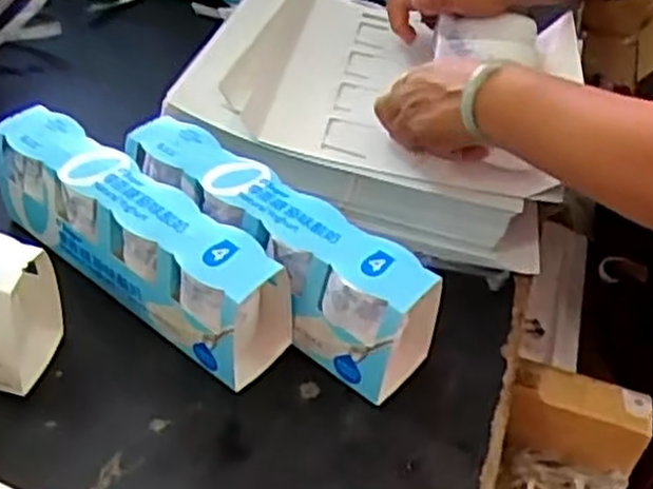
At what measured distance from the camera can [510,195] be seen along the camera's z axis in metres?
0.69

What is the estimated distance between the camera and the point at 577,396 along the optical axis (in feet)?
2.25

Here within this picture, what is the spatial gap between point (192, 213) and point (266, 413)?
0.15 meters

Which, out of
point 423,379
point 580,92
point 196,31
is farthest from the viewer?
point 196,31

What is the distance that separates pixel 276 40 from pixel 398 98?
0.556 feet

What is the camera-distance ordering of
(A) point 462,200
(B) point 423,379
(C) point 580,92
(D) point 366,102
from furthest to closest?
(D) point 366,102, (A) point 462,200, (B) point 423,379, (C) point 580,92

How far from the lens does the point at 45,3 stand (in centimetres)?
98.0

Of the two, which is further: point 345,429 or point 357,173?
point 357,173

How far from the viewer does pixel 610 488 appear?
70.2cm

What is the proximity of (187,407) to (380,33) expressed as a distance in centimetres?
49.4

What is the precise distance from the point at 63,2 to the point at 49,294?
1.764 feet

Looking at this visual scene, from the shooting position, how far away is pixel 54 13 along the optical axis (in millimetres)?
964

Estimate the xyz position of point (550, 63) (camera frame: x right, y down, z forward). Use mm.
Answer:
(217, -176, 810)

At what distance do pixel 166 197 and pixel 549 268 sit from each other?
44.2 centimetres

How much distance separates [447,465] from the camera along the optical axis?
56.5 centimetres

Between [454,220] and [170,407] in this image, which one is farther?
[454,220]

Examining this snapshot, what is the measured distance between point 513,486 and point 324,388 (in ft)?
0.67

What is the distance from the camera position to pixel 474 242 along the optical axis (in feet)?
2.30

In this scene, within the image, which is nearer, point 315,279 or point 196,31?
point 315,279

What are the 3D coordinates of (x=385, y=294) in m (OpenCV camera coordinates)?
(0.039, 0.033, 0.551)

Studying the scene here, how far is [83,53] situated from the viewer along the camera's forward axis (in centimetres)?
93.0

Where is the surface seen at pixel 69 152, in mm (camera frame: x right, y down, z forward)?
(-195, -70, 619)

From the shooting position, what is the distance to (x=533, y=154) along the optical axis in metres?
0.57
